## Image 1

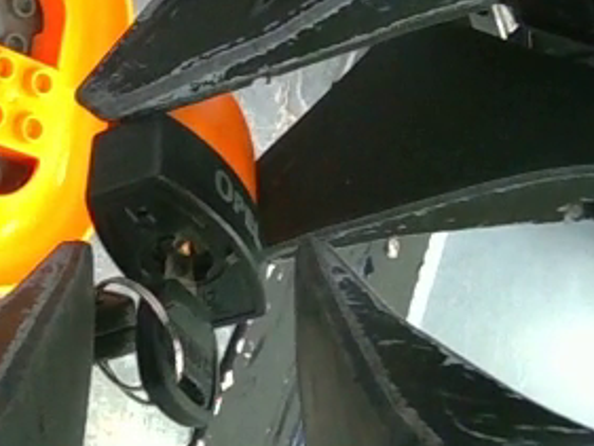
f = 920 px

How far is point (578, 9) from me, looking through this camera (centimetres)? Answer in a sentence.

In this image, the depth of point (578, 9) is roughly 17.9 cm.

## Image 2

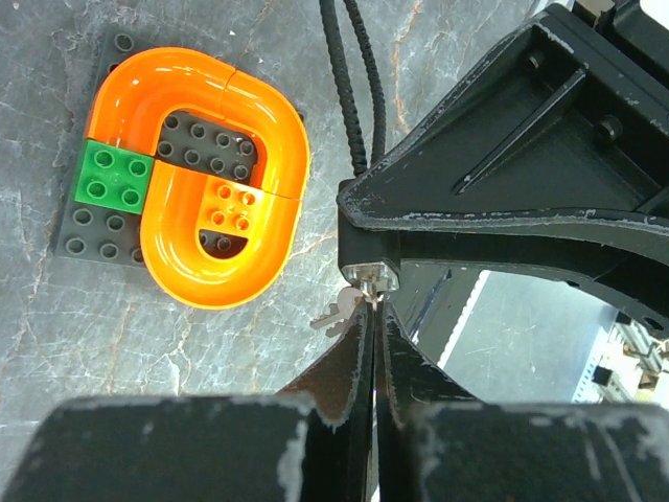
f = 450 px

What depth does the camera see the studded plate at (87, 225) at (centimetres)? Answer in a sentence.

The studded plate at (87, 225) has a depth from the camera of 25.7 cm.

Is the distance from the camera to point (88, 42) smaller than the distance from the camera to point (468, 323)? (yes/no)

Yes.

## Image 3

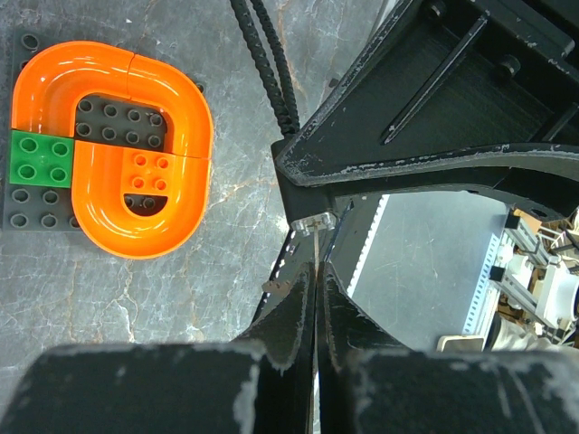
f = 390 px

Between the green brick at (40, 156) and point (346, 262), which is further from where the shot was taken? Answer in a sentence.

Of the two, point (346, 262) and the green brick at (40, 156), the farther is point (346, 262).

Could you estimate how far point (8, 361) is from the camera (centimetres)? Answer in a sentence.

In camera coordinates, point (8, 361) has a depth of 27.8 cm.

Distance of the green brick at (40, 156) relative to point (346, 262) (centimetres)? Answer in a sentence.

The distance separating point (346, 262) and the green brick at (40, 156) is roughly 32.9 cm.

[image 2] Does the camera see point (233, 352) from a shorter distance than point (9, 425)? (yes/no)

No.

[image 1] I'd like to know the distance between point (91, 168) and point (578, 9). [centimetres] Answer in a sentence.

The real-world distance between point (91, 168) and point (578, 9) is approximately 9.8 cm.

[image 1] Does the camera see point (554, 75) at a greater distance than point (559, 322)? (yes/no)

No.

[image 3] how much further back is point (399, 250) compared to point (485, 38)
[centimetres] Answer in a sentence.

The extra depth of point (399, 250) over point (485, 38) is 42.4 cm.

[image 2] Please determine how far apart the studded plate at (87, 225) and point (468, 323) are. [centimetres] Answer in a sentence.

Going straight from the studded plate at (87, 225) to point (468, 323) covers 37.4 cm.

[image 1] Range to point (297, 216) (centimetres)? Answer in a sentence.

The range from the camera to point (297, 216) is 19.0 cm.

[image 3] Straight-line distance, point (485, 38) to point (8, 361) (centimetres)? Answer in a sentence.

The Euclidean distance from point (485, 38) to point (8, 361) measures 33.5 cm.

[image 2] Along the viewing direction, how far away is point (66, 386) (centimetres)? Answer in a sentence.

Point (66, 386) is at a depth of 27.4 cm.

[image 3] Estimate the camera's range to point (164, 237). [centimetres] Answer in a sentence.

From where the picture was taken, point (164, 237) is about 30.7 cm away.

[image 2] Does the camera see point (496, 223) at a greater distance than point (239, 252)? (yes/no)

No.

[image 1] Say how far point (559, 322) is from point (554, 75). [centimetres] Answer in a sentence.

A straight line from point (559, 322) to point (554, 75) would be 52.1 cm long.

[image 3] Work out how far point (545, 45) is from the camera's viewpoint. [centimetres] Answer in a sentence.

Point (545, 45) has a depth from the camera of 10.8 cm.

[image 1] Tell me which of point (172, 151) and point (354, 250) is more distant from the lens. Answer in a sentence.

Seen from the camera, of point (172, 151) and point (354, 250) the further one is point (354, 250).

